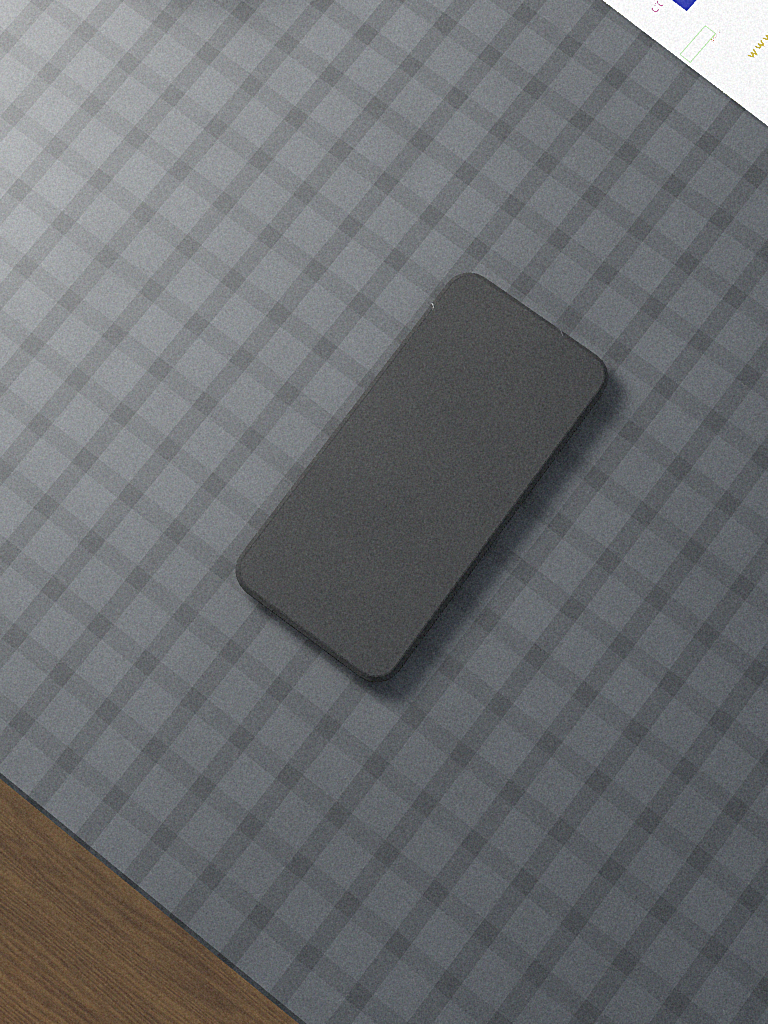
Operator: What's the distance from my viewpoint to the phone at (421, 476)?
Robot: 0.55 metres
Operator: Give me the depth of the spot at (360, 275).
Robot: 0.57 metres
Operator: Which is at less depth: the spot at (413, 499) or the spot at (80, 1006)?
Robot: the spot at (413, 499)
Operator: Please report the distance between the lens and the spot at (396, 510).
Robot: 0.55 metres
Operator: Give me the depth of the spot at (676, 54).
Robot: 0.58 metres
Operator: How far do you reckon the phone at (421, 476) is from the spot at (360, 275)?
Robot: 0.08 metres
